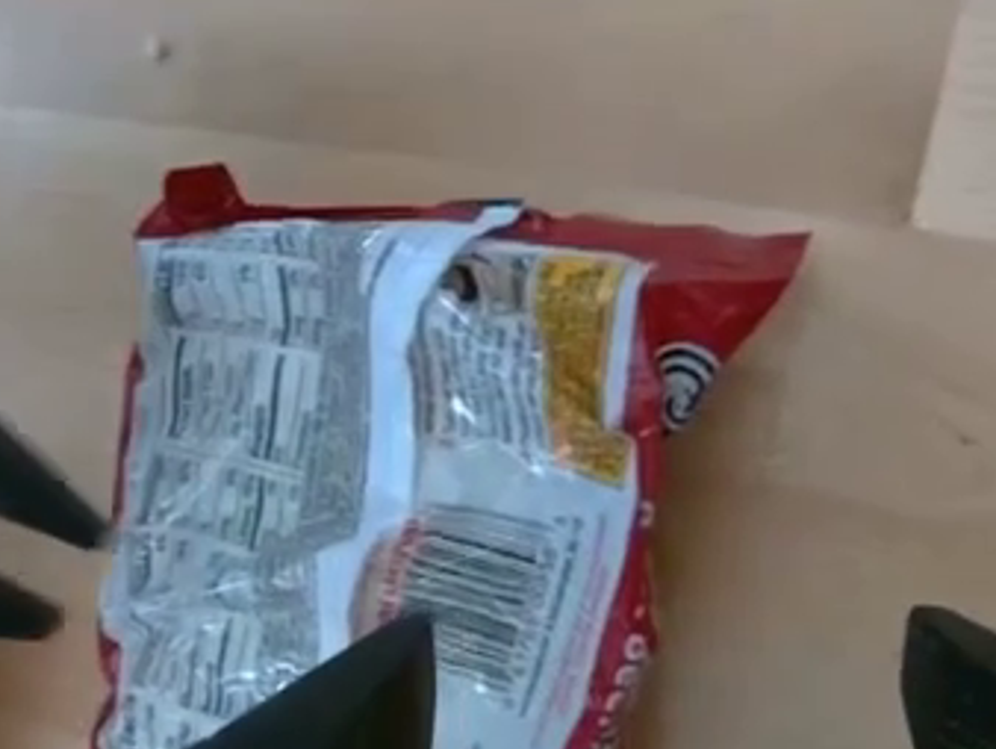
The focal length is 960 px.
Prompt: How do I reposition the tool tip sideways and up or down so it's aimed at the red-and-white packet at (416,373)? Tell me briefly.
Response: Correction is 3.6 centimeters to the left and 2.1 centimeters up.

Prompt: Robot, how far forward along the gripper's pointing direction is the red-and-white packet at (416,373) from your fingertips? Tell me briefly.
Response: Still 5.2 centimeters.

